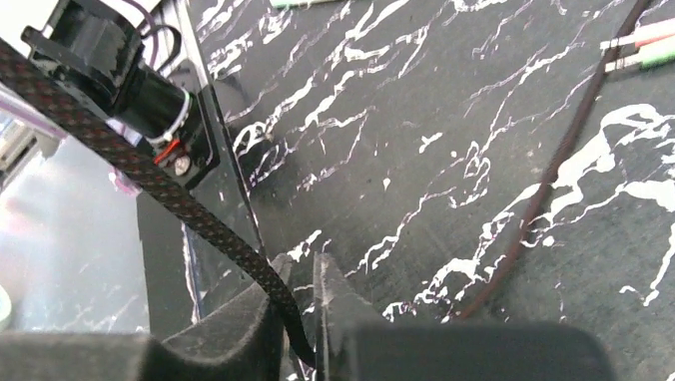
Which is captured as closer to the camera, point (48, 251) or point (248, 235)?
point (248, 235)

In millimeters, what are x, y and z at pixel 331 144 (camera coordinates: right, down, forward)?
(-5, -32, 308)

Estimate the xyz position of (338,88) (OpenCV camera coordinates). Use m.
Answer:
(0.001, -0.077, 0.330)

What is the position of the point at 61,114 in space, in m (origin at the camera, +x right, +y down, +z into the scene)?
(-0.047, -0.013, 0.073)

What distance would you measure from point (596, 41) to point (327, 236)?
180 millimetres

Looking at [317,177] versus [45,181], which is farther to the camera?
[45,181]

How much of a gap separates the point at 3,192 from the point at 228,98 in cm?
61.2

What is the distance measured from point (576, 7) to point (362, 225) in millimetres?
168

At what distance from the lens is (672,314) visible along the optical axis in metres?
0.160

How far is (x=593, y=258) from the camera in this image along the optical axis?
0.183 m

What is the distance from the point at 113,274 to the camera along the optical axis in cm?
40.6

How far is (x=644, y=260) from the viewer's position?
0.173 meters

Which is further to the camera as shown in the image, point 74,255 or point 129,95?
point 74,255

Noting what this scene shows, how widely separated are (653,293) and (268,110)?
295 millimetres

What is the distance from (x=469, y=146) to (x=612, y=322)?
11.1 centimetres

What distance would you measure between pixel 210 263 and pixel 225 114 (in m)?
0.152

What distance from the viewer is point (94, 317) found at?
0.395 metres

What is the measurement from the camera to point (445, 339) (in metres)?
0.033

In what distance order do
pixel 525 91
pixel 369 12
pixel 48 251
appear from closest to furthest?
pixel 525 91 < pixel 369 12 < pixel 48 251

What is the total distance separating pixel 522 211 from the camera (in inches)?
8.24

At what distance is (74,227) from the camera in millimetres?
510

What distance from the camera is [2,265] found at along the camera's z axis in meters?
0.607

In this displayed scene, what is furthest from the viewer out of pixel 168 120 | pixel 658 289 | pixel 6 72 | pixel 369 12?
pixel 168 120
